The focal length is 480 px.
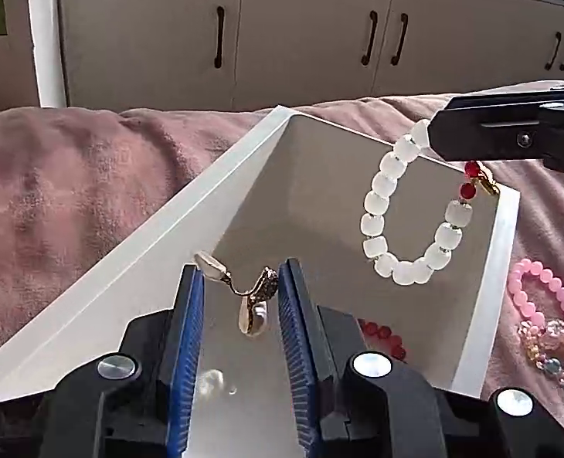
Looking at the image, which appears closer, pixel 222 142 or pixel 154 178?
pixel 154 178

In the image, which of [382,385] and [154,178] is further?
[154,178]

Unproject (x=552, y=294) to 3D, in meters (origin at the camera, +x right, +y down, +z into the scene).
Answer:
(0.235, 0.064, 0.363)

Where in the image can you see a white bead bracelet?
(407,222)

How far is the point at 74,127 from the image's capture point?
440 millimetres

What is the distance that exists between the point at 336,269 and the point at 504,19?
3.556 feet

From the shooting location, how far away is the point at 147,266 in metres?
0.234

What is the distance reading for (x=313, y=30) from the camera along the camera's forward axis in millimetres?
946

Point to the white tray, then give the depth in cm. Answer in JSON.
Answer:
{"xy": [157, 280], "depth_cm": 24.8}

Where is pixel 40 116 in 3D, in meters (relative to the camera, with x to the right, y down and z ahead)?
(-0.256, -0.115, 0.448)

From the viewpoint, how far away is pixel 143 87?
0.913 m

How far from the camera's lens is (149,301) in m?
0.246

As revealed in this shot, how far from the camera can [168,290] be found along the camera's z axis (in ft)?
0.860

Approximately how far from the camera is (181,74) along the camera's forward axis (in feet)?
3.023

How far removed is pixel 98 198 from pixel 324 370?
1.086 ft

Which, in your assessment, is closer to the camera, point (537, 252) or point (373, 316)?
point (373, 316)

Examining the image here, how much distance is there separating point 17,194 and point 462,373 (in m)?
0.356

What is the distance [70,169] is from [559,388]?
438 mm

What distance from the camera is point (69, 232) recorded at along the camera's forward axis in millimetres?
340
